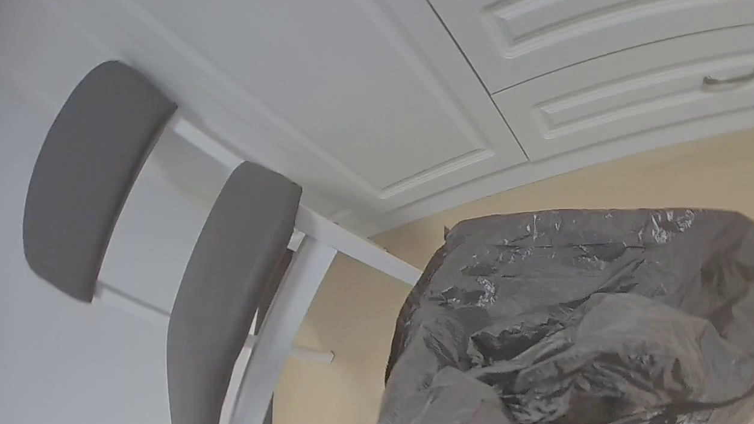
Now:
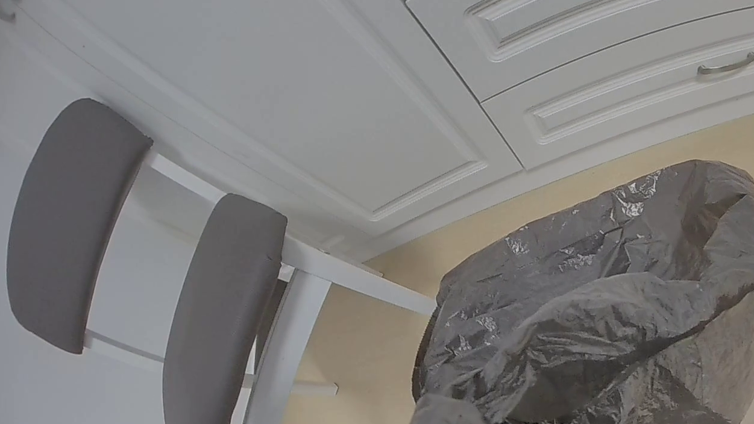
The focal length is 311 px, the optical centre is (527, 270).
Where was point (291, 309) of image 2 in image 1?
[297, 276]
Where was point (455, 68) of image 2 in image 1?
[469, 61]
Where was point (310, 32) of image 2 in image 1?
[335, 16]
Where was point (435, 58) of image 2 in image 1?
[451, 49]
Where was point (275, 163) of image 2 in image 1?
[292, 136]
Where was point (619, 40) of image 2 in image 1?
[627, 45]
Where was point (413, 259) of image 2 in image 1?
[415, 236]
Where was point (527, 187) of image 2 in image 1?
[531, 178]
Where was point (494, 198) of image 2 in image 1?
[498, 186]
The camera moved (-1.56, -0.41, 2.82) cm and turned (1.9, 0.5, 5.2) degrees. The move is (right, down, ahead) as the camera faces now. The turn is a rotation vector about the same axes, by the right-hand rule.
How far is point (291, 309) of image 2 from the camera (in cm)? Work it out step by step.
Same point in image 1: (297, 276)
Lens distortion: too large to triangulate
Depth ≈ 26.5 cm
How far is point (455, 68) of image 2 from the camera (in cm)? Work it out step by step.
Same point in image 1: (469, 61)
Lens distortion: too large to triangulate
Depth ≈ 37.8 cm
